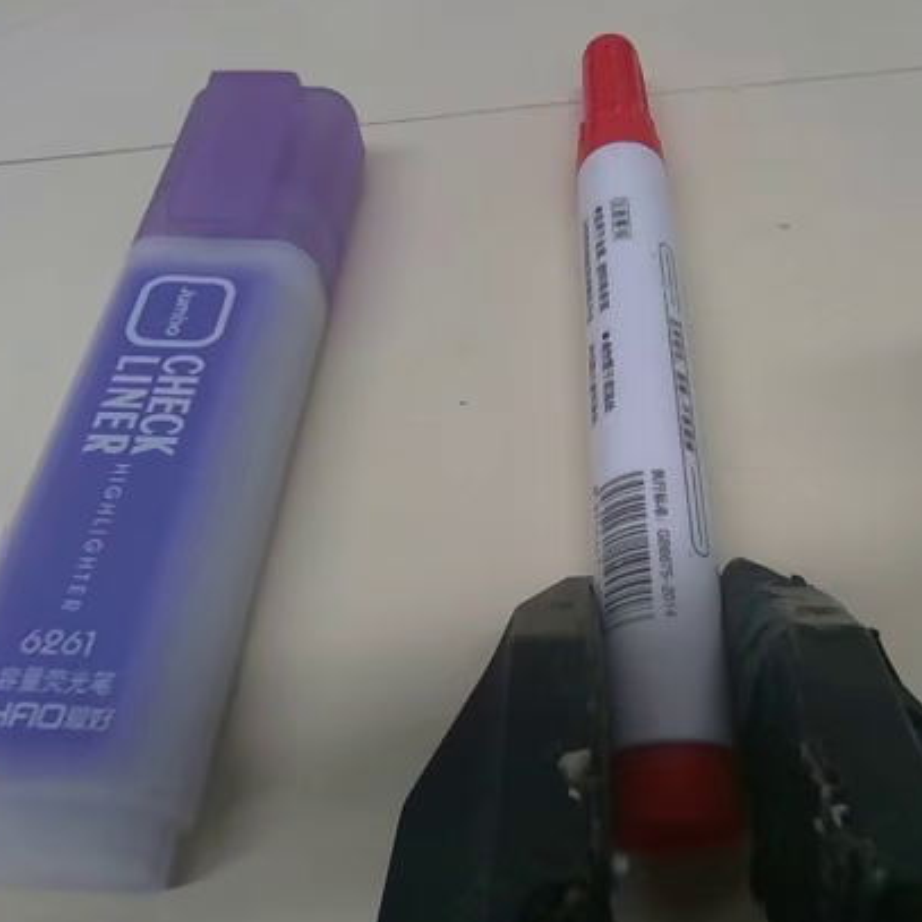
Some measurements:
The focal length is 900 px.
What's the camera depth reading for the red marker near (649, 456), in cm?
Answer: around 10.3 cm
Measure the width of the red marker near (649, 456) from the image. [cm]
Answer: around 1.3 cm
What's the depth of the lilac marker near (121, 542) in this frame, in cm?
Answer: around 9.1 cm
